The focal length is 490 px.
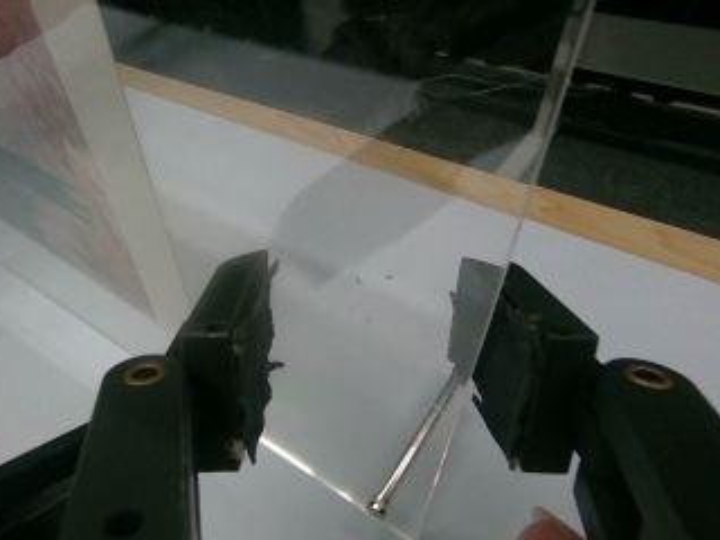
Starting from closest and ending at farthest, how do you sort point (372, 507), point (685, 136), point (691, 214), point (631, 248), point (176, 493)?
point (176, 493) → point (372, 507) → point (631, 248) → point (691, 214) → point (685, 136)

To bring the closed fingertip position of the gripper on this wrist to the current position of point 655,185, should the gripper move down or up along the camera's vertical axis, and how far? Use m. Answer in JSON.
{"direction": "up", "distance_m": 0.256}

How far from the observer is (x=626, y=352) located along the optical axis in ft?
0.808

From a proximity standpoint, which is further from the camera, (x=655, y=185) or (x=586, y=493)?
(x=655, y=185)

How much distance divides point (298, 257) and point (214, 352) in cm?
2.9

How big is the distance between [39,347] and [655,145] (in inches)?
74.41

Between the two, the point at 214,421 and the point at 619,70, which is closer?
the point at 214,421

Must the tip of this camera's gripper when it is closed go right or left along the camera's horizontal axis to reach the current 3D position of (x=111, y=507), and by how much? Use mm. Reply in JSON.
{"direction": "left", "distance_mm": 23}

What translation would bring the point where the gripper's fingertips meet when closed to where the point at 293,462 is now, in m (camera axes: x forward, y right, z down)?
(0.082, -0.026, 0.071)

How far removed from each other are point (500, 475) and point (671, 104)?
2.054 m

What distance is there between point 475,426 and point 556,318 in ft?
0.489

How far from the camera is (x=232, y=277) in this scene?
8.9 centimetres

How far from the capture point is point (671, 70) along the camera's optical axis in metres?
1.534

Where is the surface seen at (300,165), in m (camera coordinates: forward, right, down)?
(0.085, -0.011, -0.018)

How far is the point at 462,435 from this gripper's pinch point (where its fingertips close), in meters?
0.123

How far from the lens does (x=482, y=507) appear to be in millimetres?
189

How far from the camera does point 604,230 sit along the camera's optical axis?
0.341 meters

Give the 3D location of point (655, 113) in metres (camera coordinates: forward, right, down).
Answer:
(1.800, 1.029, -0.548)

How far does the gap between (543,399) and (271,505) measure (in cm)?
14.3

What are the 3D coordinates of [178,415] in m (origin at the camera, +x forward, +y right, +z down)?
(0.059, -0.022, 0.018)

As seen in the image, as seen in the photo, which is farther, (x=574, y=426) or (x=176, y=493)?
(x=574, y=426)

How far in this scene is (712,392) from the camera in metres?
0.232

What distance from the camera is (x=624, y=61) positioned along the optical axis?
1.539m

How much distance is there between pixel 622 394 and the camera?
0.066 m

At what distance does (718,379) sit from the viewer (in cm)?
23.7

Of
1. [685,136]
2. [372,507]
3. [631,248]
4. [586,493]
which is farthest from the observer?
[685,136]

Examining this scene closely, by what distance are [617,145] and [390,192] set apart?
73.18 inches
